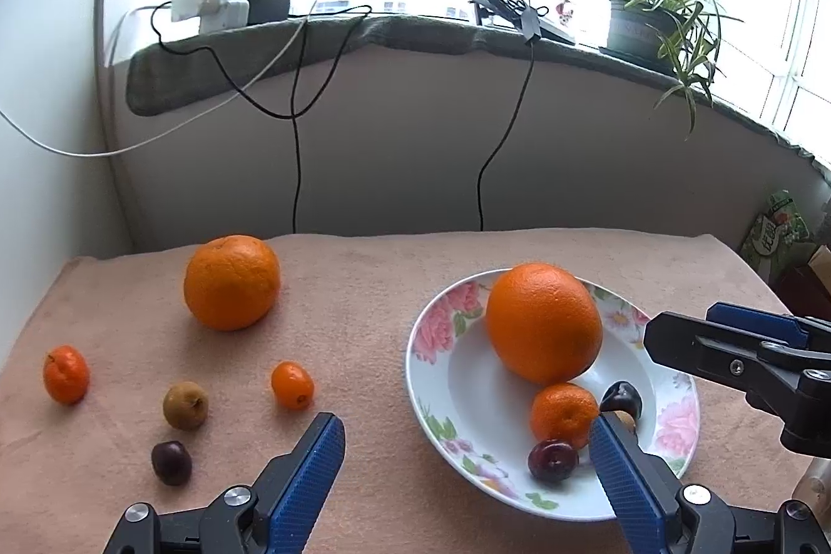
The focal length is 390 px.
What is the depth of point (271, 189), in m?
0.40
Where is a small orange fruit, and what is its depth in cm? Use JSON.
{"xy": [562, 411], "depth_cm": 18.3}
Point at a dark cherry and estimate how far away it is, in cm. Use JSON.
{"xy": [552, 462], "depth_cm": 16.6}
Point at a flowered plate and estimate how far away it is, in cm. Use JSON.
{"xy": [472, 408], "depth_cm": 20.6}
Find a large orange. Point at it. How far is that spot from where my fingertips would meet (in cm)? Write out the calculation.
Where the fingertips would meet: at (466, 415), depth ≈ 13.1 cm
Large orange: at (542, 318), depth ≈ 19.8 cm
Forward = object depth - fingertip depth = 19.8 - 13.1 = 6.7 cm
Right of the fingertips ≈ 3.9 cm
Down from the fingertips ≈ -3.3 cm
Total distance = √(forward² + right² + down²) = √(6.7² + 3.9² + (-3.3)²) = 8.4 cm
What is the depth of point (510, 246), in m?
0.35
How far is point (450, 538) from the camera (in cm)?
15.9
